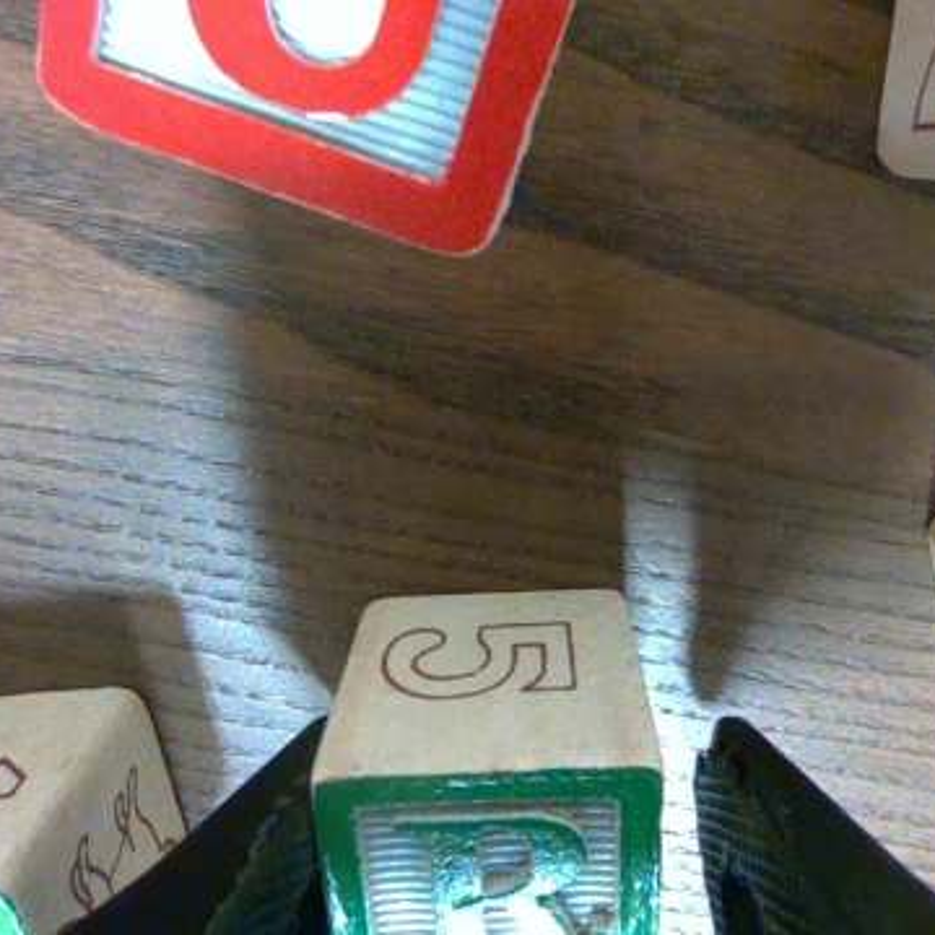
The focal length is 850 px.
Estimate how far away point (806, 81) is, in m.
0.08
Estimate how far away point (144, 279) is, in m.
0.09
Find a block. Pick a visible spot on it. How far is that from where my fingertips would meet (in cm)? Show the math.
Where the fingertips would meet: pixel (512, 767), depth ≈ 9.5 cm
Block: pixel (489, 788), depth ≈ 7.1 cm
Ahead = object depth - fingertip depth = 7.1 - 9.5 = -2.4 cm
Right of the fingertips ≈ -0.2 cm
Down from the fingertips ≈ -0.7 cm
Total distance = √(ahead² + right² + down²) = √((-2.4)² + (-0.2)² + (-0.7)²) = 2.5 cm
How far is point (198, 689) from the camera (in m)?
0.10
